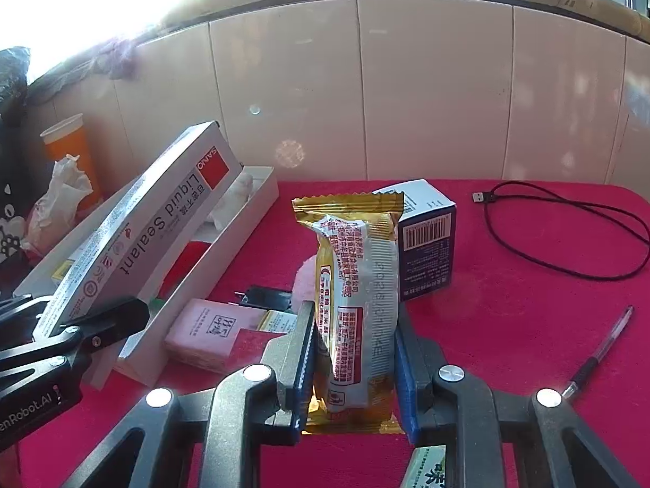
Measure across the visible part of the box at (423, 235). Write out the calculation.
Physical size ≈ 9.1 cm
Edges: (411, 181), (435, 289)
Size in the image = √((435 − 411)² + (289 − 181)²) = 111 px
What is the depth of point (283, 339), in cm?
9.5
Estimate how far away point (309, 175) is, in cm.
45.8
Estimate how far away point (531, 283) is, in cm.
26.2
